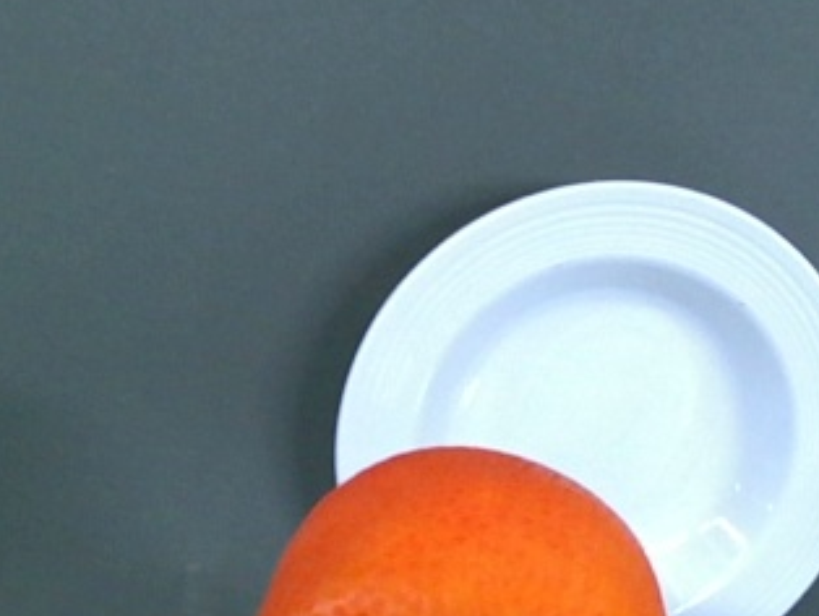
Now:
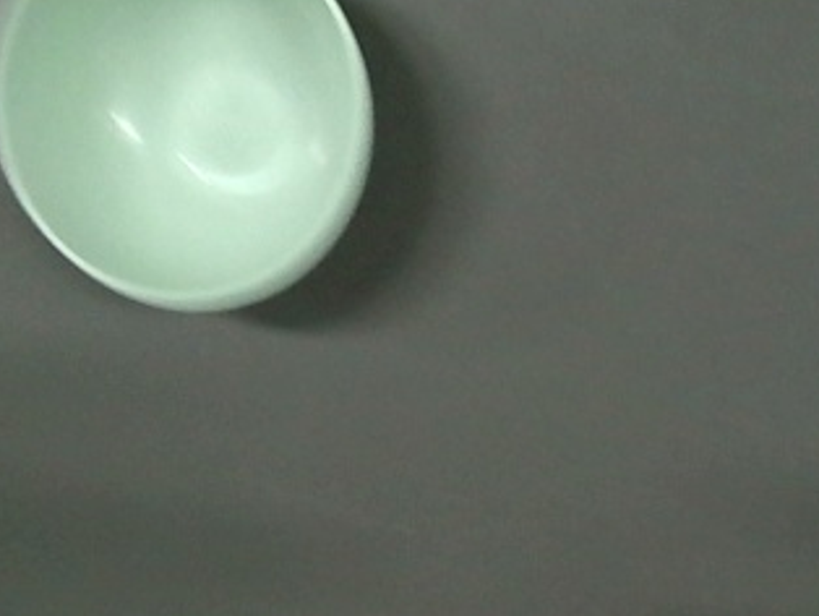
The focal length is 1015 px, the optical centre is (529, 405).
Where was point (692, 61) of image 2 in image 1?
out of view
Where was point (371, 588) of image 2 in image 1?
out of view
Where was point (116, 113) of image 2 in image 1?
out of view
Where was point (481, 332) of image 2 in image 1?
out of view
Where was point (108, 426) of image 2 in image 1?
out of view
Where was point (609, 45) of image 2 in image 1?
out of view
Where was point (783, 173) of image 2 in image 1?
out of view
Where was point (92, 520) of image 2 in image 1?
out of view
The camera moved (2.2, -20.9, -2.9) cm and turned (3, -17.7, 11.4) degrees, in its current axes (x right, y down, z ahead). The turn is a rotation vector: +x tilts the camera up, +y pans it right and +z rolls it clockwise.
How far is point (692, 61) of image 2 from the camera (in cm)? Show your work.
In image 1: out of view, so can't triangulate
Depth by eye ~ 37.5 cm
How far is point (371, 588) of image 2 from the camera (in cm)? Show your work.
In image 1: out of view, so can't triangulate
Depth by eye ~ 43.4 cm
